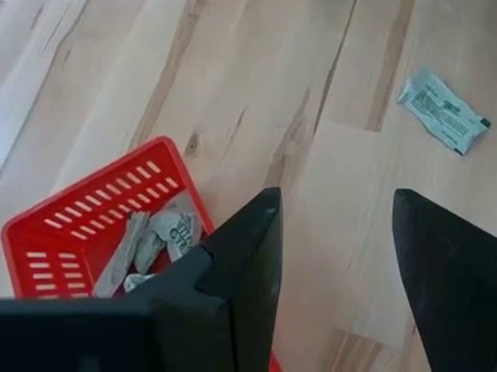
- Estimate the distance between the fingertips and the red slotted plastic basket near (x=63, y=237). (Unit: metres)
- 0.242 m in a straight line.
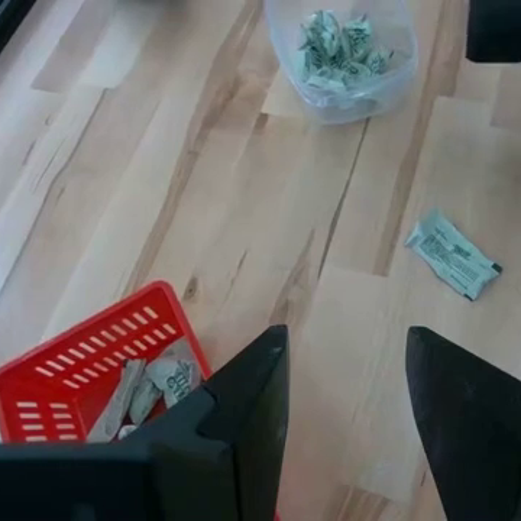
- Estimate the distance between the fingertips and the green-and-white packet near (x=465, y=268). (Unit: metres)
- 0.214 m in a straight line.
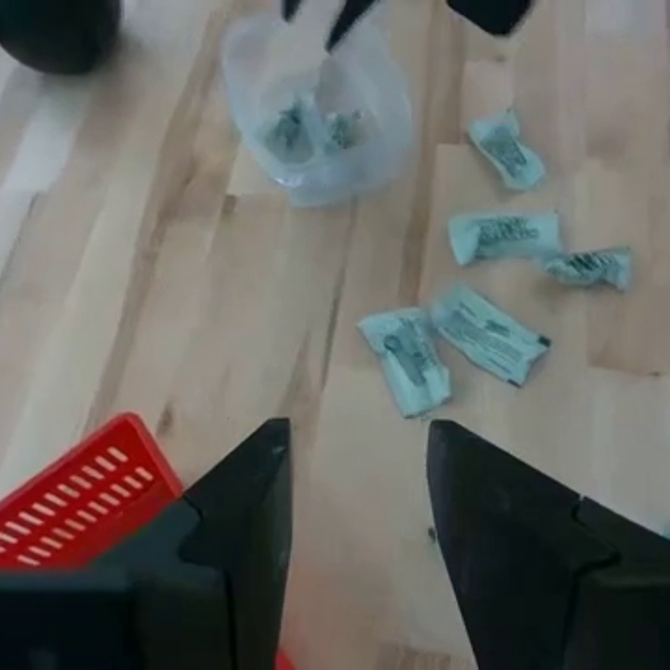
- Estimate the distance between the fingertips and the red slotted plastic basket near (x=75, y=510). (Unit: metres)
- 0.230 m in a straight line.
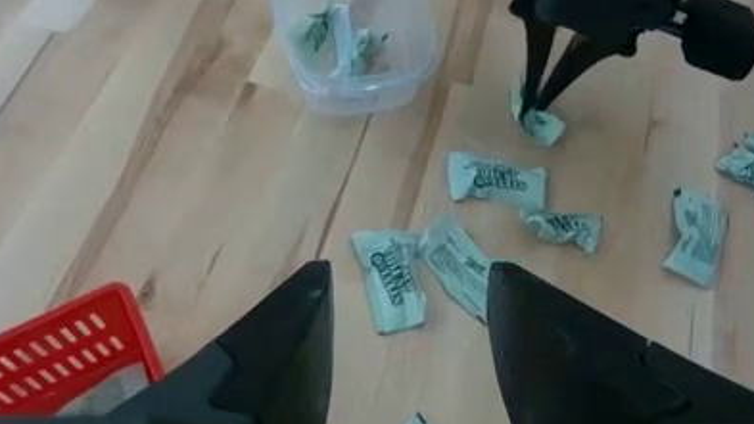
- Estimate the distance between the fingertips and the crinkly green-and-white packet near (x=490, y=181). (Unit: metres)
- 0.276 m in a straight line.
